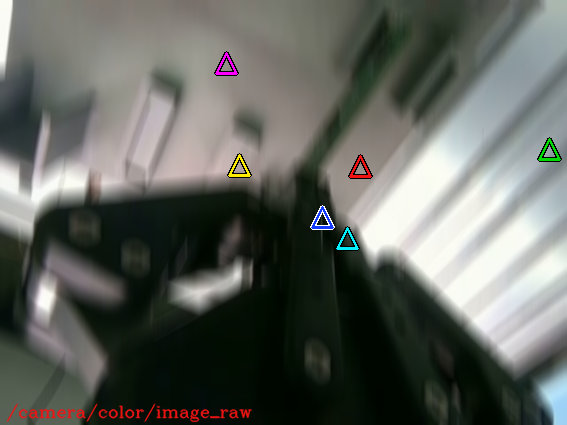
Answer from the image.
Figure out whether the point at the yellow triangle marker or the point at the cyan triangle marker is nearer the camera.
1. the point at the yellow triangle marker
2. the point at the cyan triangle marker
2
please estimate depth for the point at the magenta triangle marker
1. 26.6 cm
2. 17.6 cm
2
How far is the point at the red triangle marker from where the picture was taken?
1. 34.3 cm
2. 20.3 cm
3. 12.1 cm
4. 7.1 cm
2
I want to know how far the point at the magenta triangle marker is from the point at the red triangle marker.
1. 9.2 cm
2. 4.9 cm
1
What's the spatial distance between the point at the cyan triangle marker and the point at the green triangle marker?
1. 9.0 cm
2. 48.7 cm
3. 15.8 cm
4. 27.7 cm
3
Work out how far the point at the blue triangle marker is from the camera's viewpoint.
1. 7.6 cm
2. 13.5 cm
2
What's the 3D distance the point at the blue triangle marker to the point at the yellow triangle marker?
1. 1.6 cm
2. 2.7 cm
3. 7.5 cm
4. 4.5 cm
3
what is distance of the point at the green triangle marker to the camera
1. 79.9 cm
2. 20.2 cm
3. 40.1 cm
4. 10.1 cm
2
